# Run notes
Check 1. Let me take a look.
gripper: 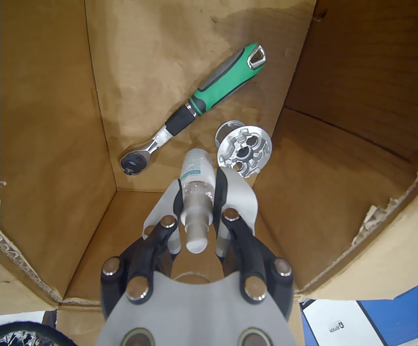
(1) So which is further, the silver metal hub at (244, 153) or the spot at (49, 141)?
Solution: The silver metal hub at (244, 153)
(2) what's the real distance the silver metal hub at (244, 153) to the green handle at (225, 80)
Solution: 0.075 m
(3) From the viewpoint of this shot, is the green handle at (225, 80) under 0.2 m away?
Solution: Yes
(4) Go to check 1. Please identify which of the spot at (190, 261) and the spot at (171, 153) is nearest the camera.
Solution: The spot at (190, 261)
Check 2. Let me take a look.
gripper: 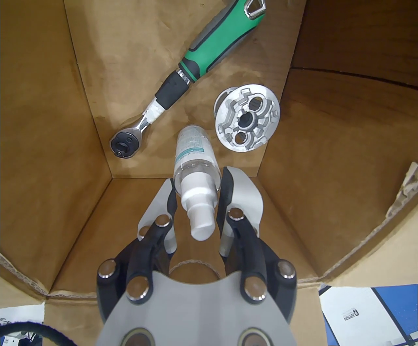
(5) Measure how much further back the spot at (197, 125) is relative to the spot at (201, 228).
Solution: 0.098 m
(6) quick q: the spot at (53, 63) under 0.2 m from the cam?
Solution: Yes
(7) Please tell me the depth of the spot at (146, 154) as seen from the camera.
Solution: 0.207 m
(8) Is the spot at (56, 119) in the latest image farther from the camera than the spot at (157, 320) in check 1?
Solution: Yes
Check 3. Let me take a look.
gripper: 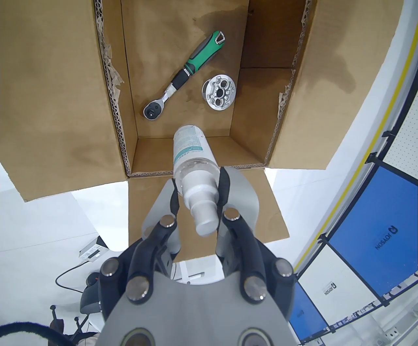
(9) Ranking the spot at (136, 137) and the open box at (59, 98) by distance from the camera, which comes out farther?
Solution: The spot at (136, 137)
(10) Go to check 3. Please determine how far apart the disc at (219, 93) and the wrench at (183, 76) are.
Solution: 0.075 m
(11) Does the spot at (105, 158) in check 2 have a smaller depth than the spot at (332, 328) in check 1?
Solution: Yes
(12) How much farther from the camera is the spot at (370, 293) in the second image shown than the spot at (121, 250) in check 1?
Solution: 1.688 m
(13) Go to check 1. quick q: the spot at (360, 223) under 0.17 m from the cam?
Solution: Yes
